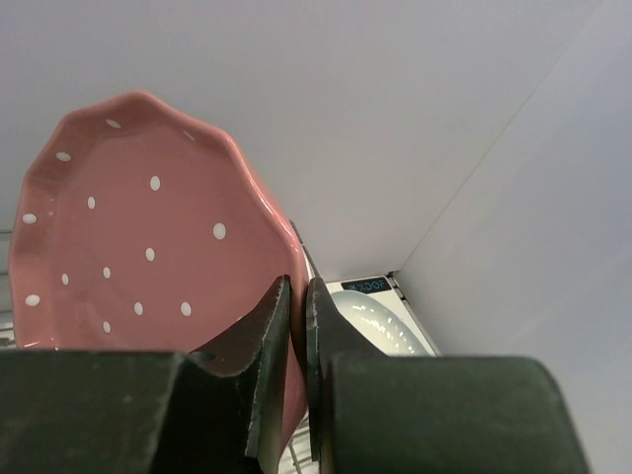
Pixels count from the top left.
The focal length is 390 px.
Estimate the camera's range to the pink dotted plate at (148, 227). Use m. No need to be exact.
roughly 0.18 m
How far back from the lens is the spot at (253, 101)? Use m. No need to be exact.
roughly 0.41 m
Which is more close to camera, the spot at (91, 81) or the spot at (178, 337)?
the spot at (178, 337)
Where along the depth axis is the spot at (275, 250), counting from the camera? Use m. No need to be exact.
roughly 0.15 m
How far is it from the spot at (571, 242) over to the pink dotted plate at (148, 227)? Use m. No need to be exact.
roughly 0.57 m
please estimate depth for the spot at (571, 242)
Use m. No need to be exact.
roughly 0.54 m
